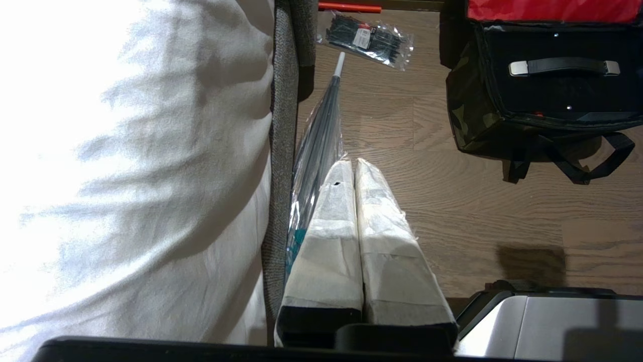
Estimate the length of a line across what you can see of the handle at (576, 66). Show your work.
True span ≈ 20.2 cm
Opposite edges: (509, 66), (619, 66)
Span in pixels = 619 − 509 = 110 px
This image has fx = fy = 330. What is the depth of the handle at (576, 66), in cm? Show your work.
Distance = focal length × true span ÷ span in pixels = 330 × 20.2 ÷ 110 = 60.6 cm
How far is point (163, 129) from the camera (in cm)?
17.3
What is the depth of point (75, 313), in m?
0.138
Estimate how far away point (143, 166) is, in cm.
16.3
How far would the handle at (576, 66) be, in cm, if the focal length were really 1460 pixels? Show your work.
Distance = focal length × true span ÷ span in pixels = 1460 × 20.2 ÷ 110 = 268.1 cm
